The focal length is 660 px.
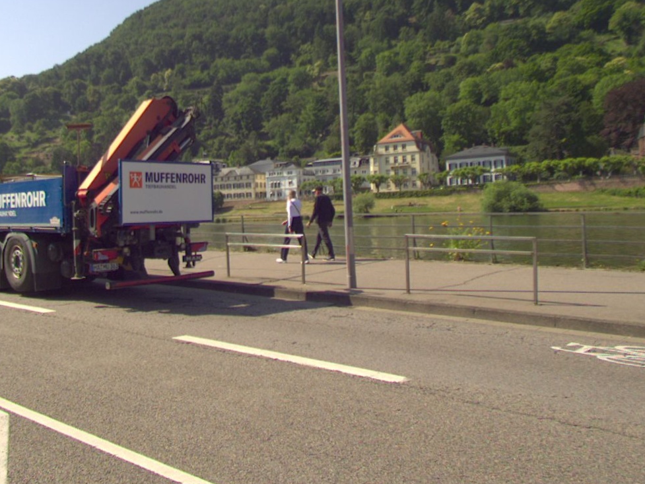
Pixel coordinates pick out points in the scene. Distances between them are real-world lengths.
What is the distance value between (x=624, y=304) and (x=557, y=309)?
107 centimetres

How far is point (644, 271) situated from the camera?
13.5 m

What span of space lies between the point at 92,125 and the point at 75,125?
0.38m

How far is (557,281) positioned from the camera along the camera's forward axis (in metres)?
12.4

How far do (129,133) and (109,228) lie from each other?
167cm

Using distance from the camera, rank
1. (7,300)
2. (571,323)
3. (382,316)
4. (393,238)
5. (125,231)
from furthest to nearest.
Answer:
(393,238), (7,300), (125,231), (382,316), (571,323)

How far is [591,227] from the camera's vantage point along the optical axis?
544 inches

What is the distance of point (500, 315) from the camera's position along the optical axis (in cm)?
937

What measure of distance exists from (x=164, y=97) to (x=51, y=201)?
2.61 metres

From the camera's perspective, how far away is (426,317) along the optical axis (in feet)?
31.9

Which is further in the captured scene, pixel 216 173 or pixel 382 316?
pixel 216 173

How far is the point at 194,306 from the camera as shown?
35.8 feet

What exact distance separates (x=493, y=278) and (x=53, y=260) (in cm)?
800

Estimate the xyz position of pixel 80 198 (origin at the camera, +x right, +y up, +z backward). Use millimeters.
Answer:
(-3807, 652, -9913)

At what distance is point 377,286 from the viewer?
11902 millimetres

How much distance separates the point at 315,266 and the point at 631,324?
25.7 ft

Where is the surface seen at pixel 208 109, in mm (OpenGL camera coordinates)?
(-1962, 2214, -11151)

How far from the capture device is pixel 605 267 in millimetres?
14160

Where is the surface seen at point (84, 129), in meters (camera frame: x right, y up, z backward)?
(-3.91, 1.80, -10.34)

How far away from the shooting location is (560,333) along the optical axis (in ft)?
28.3

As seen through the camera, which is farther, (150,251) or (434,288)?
(434,288)

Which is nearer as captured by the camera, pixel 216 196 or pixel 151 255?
pixel 151 255

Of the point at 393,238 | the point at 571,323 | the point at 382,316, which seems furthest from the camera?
the point at 393,238
